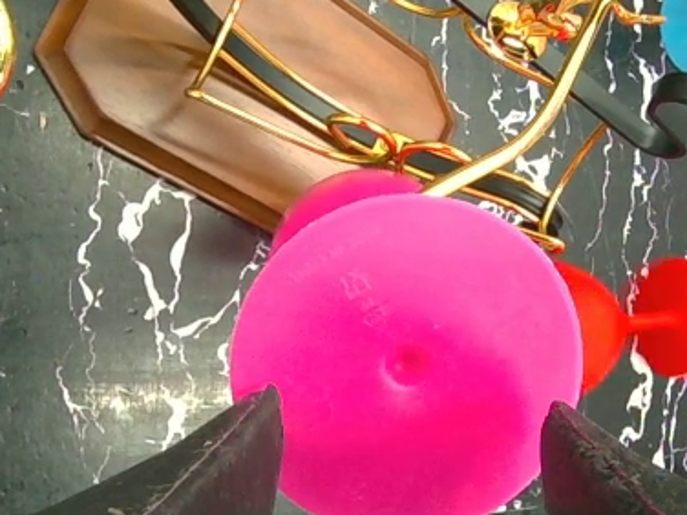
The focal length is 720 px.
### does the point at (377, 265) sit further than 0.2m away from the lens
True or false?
false

